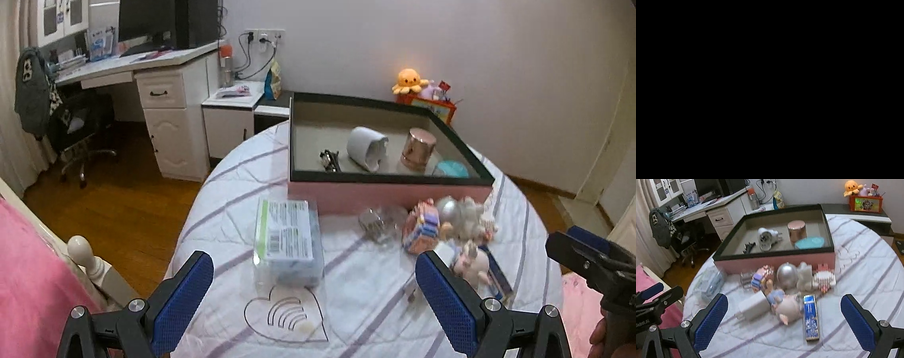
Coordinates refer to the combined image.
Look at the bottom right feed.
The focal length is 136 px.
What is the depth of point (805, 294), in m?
0.242
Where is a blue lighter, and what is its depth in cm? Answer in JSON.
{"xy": [811, 317], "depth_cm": 19.2}
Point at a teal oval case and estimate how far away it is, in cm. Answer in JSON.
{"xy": [809, 242], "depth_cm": 29.3}
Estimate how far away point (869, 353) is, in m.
0.127
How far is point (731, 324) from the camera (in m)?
0.217
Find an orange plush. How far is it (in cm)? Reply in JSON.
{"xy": [852, 186], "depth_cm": 99.8}
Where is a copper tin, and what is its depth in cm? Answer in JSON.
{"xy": [797, 230], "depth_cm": 32.5}
